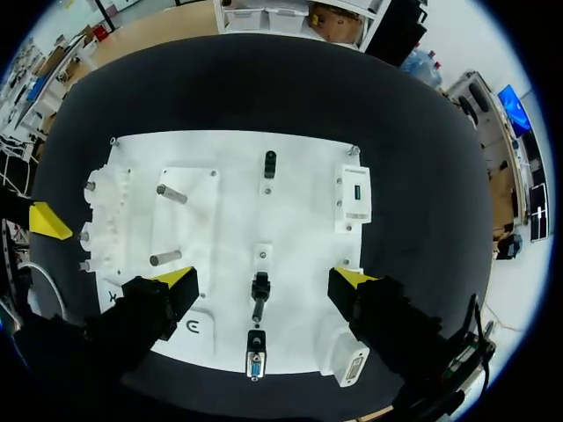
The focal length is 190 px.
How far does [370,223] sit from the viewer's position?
17.1 cm

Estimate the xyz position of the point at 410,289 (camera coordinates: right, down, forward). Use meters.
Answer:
(0.169, 0.102, 0.163)

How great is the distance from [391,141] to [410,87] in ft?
0.547

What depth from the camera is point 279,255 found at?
15.7 centimetres

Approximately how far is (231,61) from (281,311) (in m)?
0.309

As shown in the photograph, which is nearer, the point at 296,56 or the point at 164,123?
the point at 164,123

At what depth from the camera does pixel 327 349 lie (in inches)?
4.87

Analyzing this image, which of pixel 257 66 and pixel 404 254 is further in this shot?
pixel 257 66

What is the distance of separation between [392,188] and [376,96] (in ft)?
0.451

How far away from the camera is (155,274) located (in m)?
0.146

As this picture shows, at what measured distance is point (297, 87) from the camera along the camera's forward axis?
0.193m

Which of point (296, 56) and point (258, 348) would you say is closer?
point (258, 348)

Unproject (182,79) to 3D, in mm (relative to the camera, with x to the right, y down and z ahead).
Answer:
(-122, -173, 189)

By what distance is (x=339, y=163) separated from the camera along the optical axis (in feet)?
0.562

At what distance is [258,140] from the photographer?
17.3 cm

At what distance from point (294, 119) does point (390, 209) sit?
0.144 meters

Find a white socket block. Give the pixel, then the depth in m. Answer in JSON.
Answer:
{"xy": [356, 196], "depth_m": 0.147}

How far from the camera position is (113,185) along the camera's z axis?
140mm

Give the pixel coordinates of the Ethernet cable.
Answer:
(259,298)
